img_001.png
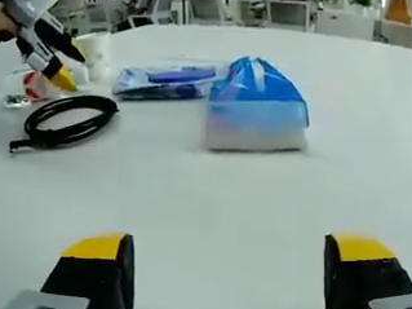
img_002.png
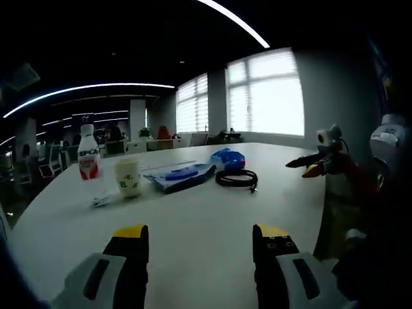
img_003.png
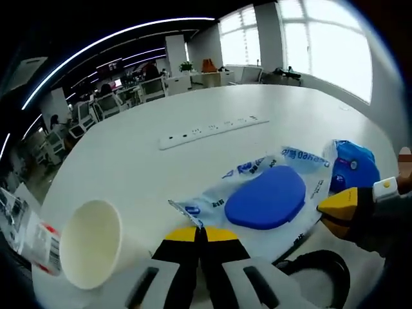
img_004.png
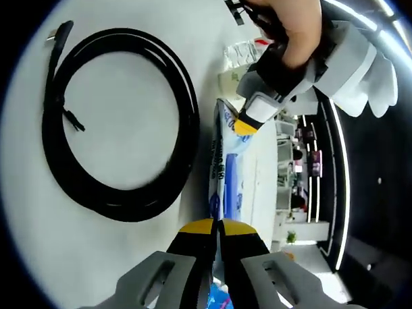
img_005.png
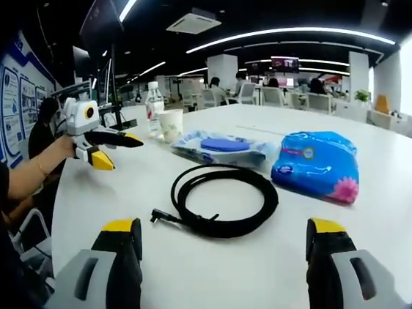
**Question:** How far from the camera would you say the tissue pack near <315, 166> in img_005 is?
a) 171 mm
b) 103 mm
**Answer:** a) 171 mm

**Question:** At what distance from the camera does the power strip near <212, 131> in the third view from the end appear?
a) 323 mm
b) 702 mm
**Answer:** a) 323 mm

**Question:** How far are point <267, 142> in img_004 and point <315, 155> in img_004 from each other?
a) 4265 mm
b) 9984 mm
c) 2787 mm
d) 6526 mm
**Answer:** c) 2787 mm

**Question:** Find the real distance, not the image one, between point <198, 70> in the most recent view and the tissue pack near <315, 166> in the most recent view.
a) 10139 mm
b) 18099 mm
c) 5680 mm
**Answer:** c) 5680 mm

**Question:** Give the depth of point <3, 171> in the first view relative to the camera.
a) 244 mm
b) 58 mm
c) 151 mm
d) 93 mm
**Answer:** a) 244 mm

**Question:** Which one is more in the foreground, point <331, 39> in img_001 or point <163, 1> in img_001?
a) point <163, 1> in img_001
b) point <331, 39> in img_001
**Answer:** b) point <331, 39> in img_001

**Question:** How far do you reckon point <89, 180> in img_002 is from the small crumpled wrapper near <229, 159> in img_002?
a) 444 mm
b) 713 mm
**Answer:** a) 444 mm

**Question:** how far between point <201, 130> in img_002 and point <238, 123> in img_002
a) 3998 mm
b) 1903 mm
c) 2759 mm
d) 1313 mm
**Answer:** d) 1313 mm

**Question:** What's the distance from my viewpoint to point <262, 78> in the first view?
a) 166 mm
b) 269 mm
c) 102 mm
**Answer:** b) 269 mm

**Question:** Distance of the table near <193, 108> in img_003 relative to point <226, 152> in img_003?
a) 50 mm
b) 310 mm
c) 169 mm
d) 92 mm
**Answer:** b) 310 mm

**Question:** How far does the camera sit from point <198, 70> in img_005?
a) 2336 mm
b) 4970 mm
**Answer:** b) 4970 mm

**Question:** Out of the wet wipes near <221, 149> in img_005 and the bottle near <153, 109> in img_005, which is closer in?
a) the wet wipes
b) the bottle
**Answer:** a) the wet wipes

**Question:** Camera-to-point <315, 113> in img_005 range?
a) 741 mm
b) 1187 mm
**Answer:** a) 741 mm

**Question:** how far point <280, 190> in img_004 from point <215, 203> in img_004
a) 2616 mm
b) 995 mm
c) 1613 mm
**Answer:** a) 2616 mm

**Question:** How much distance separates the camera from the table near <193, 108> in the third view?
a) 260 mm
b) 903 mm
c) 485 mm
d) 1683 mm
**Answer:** c) 485 mm

